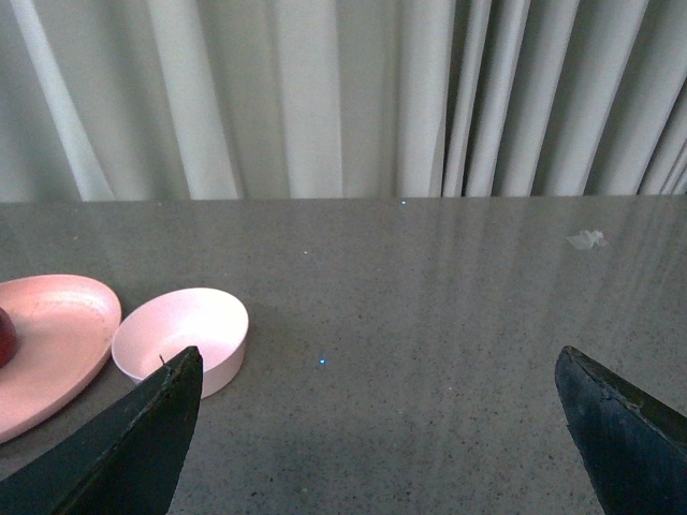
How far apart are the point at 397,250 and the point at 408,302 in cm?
11.4

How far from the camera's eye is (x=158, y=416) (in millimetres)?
79

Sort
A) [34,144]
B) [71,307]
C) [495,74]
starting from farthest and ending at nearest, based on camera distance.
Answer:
[34,144]
[495,74]
[71,307]

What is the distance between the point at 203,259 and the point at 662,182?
2.426 feet

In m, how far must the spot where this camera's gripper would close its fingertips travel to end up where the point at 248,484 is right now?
0.265

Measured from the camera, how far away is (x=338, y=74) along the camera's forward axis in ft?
1.980

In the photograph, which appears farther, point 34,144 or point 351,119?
point 34,144

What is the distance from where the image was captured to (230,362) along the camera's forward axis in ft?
1.219

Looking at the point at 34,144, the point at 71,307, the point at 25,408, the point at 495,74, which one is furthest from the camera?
the point at 34,144

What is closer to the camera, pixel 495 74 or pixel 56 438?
pixel 56 438

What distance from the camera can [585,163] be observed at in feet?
2.218

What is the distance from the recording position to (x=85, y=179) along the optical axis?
28.20 inches

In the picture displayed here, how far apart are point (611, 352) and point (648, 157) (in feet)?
1.379

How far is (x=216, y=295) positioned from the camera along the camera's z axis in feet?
1.436

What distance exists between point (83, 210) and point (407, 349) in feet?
1.962

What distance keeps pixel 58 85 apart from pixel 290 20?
13.98 inches

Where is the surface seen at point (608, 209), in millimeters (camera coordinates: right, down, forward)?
(430, -86, 691)

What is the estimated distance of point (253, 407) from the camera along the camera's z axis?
0.368 m

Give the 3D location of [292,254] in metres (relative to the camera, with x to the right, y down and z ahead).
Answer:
(-0.070, -0.011, 0.580)

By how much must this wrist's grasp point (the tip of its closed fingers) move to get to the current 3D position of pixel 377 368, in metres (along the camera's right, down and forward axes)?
(0.024, 0.078, 0.304)

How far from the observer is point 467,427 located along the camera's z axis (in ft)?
1.149

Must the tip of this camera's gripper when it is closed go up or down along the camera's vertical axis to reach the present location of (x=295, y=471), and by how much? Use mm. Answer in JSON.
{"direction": "down", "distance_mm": 135}

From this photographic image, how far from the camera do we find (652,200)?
72.0 cm

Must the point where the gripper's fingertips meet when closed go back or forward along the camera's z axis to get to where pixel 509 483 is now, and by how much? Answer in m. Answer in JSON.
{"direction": "forward", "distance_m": 0.210}

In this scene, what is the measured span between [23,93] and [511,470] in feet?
2.686

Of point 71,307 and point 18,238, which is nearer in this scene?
point 71,307

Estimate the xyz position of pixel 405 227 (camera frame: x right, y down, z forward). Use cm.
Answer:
(9.2, -5.2, 64.3)
